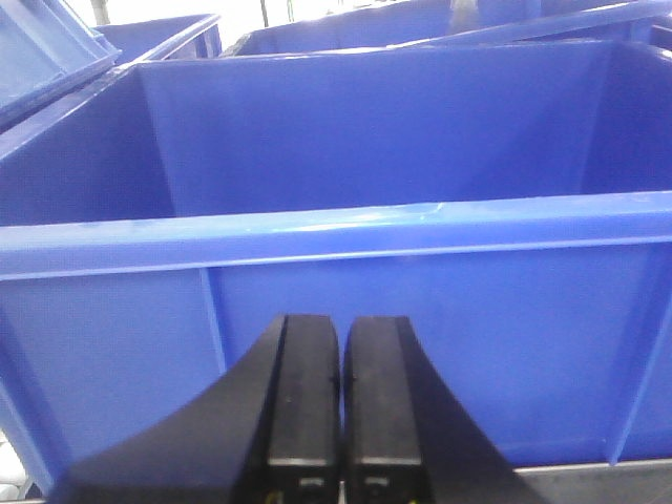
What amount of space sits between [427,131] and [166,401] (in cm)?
36.1

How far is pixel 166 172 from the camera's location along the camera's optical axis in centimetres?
52.9

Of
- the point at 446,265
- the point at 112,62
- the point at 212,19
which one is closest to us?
the point at 446,265

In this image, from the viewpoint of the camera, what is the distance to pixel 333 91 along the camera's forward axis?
493mm

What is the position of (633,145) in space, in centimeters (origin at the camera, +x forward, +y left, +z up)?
(44.5, -26.4, 7.1)

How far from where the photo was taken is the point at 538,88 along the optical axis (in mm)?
493

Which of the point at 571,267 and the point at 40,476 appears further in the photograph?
the point at 40,476

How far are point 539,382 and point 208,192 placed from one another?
1.257 feet

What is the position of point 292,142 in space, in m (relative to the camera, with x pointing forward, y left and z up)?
(0.516, 0.031, 0.087)

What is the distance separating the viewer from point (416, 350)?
10.3 cm

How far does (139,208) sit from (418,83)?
11.03 inches

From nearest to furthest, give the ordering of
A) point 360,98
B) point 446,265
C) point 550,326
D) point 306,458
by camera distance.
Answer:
point 306,458
point 446,265
point 550,326
point 360,98

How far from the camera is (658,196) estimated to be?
203 millimetres

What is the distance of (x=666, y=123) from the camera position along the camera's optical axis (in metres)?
0.402

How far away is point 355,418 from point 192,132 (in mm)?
468

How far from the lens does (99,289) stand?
0.212 metres

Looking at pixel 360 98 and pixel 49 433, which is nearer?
pixel 49 433

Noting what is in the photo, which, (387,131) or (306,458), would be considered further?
(387,131)

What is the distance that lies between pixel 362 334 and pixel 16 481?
32.9 centimetres

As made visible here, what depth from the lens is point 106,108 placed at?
1.346ft

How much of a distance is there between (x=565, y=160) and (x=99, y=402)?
0.473 metres

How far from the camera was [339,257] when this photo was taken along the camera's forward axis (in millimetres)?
200

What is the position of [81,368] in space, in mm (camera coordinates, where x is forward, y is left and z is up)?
(237, 110, -63)
